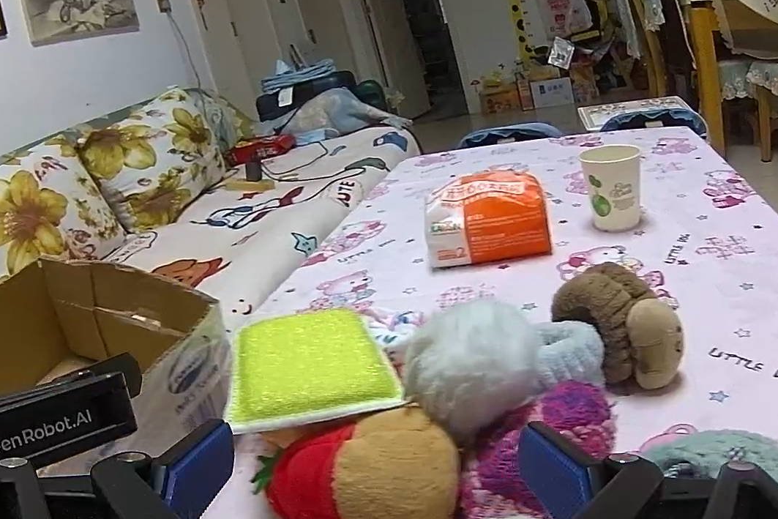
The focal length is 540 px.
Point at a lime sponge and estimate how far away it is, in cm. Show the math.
Location: (309, 372)
Edge pixels: (230, 381), (385, 354)
Size in pixels = sqrt((385 - 230)**2 + (381 - 354)**2) = 157 px
Physical size ~ 8.0 cm
Depth = focal length * physical size / size in pixels = 540 * 8.0 / 157 = 27.5 cm
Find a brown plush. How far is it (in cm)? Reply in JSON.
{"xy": [621, 321], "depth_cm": 26.8}
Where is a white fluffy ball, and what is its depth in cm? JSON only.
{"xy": [470, 369], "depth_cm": 21.4}
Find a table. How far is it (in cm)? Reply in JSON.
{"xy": [774, 274], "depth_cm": 33.8}
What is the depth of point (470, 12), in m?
3.211
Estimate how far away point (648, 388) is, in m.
0.275
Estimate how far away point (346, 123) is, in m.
1.711
